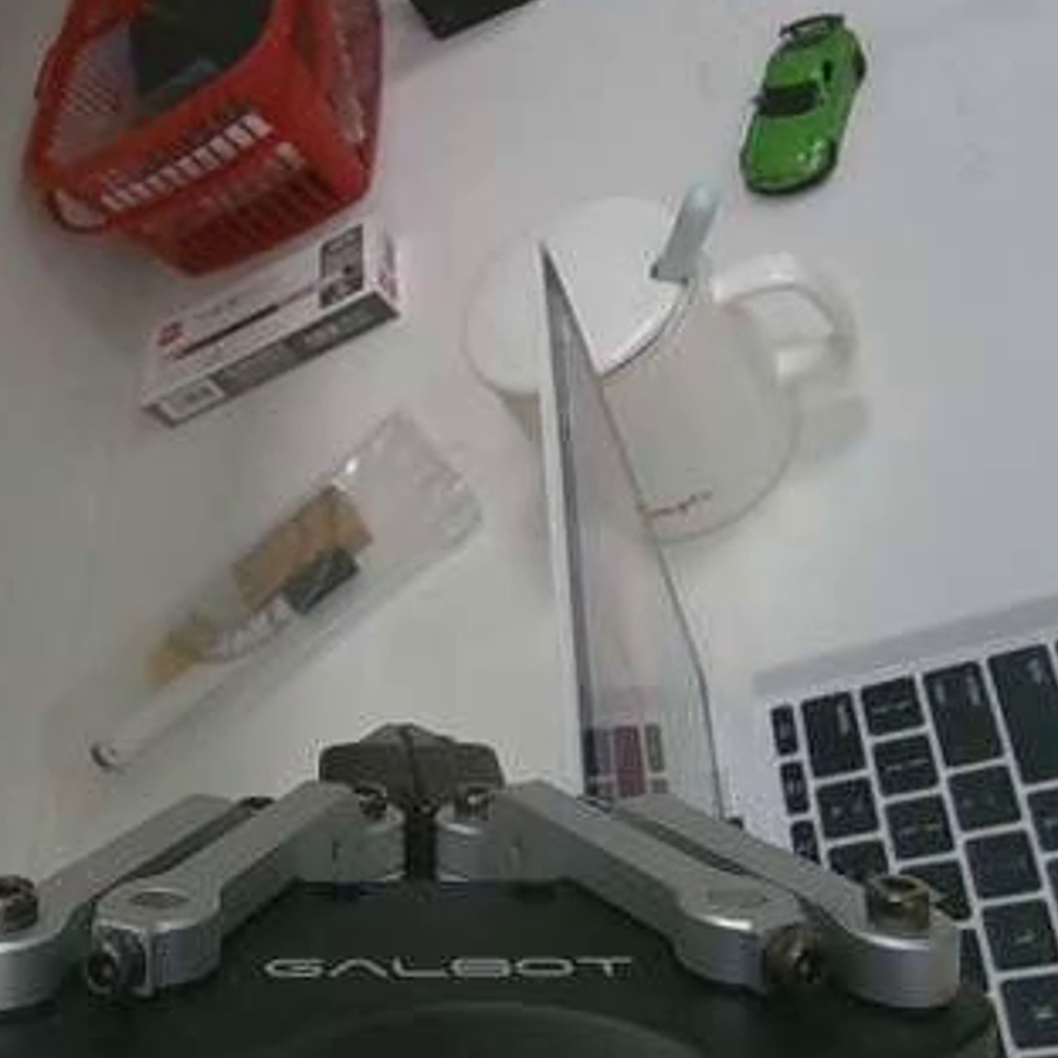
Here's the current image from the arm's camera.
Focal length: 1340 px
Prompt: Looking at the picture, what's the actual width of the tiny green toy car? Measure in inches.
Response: About 1.5 inches

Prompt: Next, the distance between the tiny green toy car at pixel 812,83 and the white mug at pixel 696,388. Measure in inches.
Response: About 7.5 inches

